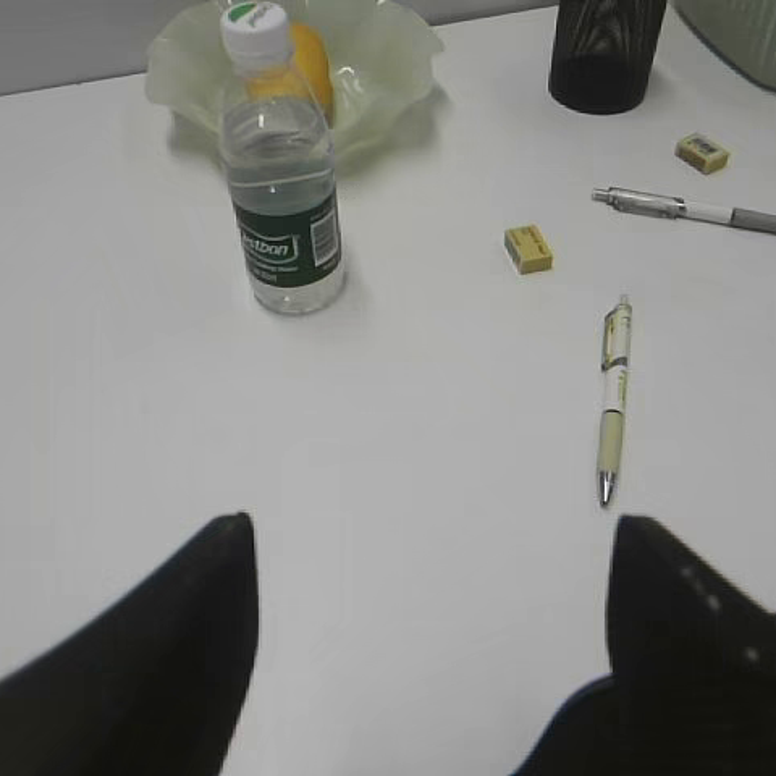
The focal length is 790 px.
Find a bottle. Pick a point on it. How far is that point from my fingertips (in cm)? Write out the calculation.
Where the fingertips would meet: pixel (430, 593), depth ≈ 12.0 cm
Bottle: pixel (277, 144), depth ≈ 40.1 cm
Forward = object depth − fingertip depth = 40.1 − 12.0 = 28.1 cm
Right of the fingertips ≈ -7.1 cm
Down from the fingertips ≈ -14.3 cm
Total distance = √(forward² + right² + down²) = √(28.1² + (-7.1)² + (-14.3)²) = 32.3 cm
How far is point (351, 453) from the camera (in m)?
0.412
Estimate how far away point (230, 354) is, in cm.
45.7
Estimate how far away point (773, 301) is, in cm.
48.5
